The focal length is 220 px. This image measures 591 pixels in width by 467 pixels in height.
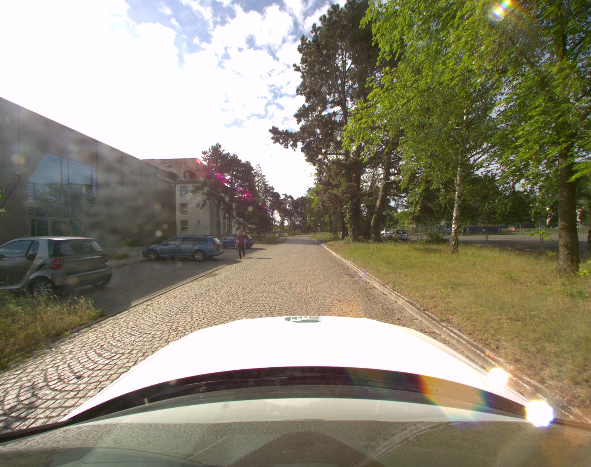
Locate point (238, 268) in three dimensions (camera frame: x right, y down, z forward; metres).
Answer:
(-2.70, 1.60, 9.80)

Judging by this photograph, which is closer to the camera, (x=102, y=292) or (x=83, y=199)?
(x=102, y=292)

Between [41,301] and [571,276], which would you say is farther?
[571,276]

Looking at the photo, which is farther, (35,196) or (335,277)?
(35,196)

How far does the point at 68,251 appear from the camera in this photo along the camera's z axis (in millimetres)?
5717

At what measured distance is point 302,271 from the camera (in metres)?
8.61

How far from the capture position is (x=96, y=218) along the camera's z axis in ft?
65.8

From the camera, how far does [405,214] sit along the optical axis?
59.4 m

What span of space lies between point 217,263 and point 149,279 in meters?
4.11

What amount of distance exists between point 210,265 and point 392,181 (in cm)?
1645

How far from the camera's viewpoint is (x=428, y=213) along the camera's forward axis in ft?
77.4

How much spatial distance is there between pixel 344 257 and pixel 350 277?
4.80 meters

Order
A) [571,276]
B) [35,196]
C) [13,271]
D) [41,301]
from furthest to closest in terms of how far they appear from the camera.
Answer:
[35,196], [13,271], [571,276], [41,301]

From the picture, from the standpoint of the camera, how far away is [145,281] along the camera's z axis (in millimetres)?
7541

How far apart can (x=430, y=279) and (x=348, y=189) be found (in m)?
11.8

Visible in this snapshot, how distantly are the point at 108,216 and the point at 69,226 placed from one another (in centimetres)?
771

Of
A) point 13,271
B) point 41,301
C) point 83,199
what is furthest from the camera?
point 83,199

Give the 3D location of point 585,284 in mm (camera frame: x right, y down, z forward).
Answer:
(5525, 993, 4276)

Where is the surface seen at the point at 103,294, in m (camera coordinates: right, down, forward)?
(-5.23, 1.64, 5.88)

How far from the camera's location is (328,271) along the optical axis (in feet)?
28.4

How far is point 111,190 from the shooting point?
72.0 feet

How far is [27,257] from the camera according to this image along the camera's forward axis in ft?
17.9

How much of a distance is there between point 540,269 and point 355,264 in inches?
211
